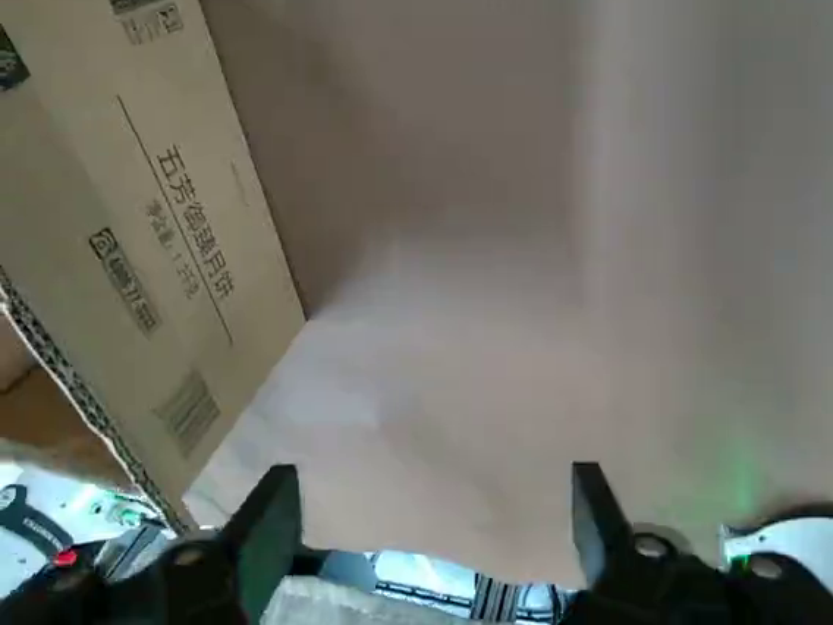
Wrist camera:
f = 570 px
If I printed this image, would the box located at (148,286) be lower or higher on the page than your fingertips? Higher
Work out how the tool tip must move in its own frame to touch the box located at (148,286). 7.9in left, then 0.9in up, then 8.4in forward
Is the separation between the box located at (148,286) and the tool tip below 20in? Yep
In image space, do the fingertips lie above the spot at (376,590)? Yep
